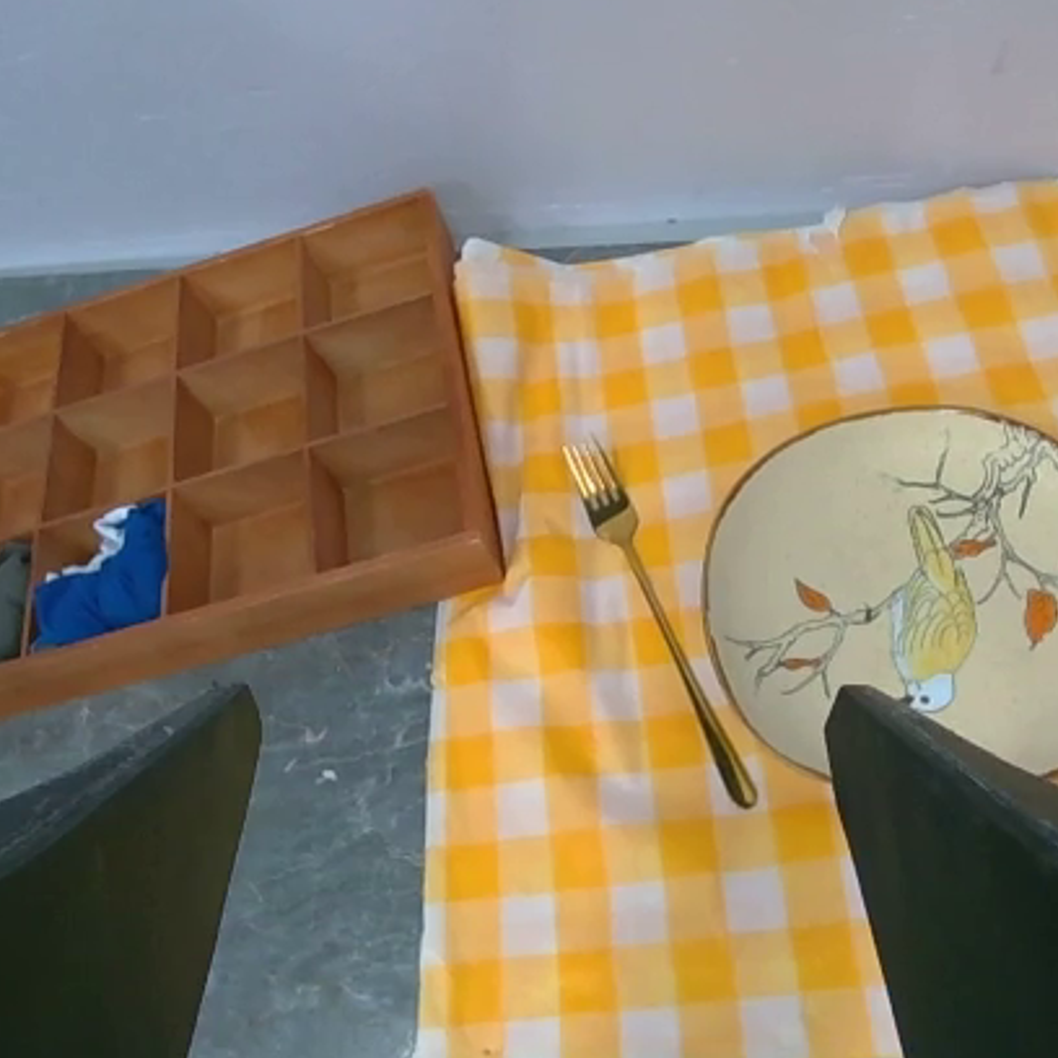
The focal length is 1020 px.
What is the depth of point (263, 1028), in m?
0.467
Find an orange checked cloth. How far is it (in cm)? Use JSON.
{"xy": [626, 924], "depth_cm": 44.3}
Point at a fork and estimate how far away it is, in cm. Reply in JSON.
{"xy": [615, 519], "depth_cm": 53.9}
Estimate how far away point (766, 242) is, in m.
0.601
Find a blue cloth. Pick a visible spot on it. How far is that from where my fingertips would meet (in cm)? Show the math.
Where the fingertips would meet: pixel (542, 704), depth: about 14.9 cm
Blue cloth: pixel (120, 592), depth: about 54.0 cm
Ahead = object depth - fingertip depth = 54.0 - 14.9 = 39.1 cm
Right of the fingertips: about -23.0 cm
Down from the fingertips: about -0.5 cm
Total distance = sqrt(ahead^2 + right^2 + down^2) = sqrt(39.1^2 + (-23.0)^2 + (-0.5)^2) = 45.4 cm
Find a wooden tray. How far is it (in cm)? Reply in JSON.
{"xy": [276, 385], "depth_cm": 62.7}
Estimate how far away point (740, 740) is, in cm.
47.1
